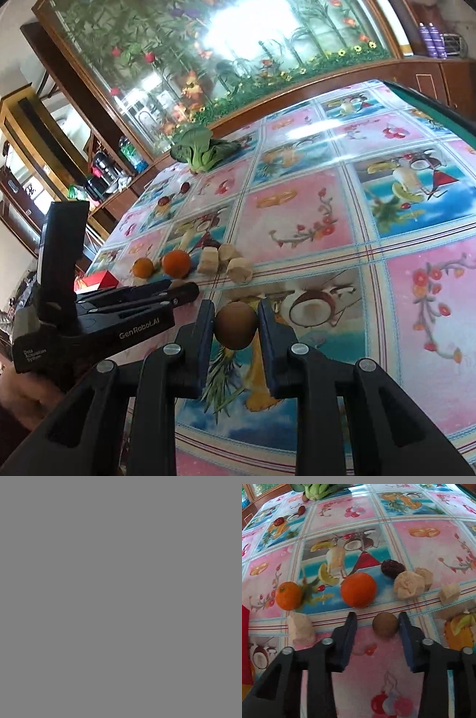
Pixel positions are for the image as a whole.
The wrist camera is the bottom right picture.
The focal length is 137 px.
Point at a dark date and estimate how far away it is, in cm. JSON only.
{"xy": [392, 568], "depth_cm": 14.0}
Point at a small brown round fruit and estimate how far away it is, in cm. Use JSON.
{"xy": [385, 627], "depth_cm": 10.6}
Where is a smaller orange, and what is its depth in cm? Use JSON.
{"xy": [288, 595], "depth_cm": 11.8}
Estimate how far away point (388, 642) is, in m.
0.11
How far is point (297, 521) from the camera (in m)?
0.24
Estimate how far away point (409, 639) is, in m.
0.08
